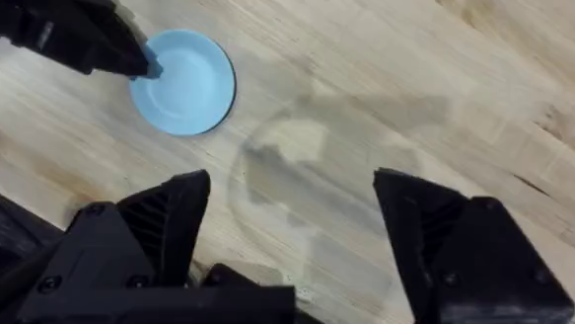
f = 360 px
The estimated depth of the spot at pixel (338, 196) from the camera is 42.0 centimetres.
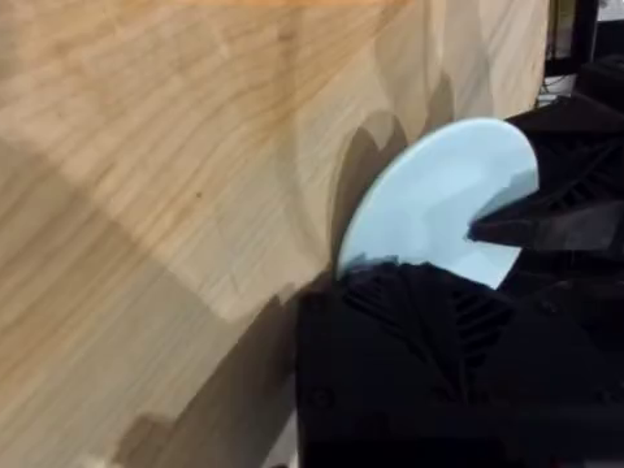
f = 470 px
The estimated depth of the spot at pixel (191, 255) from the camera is 11.7 centimetres.
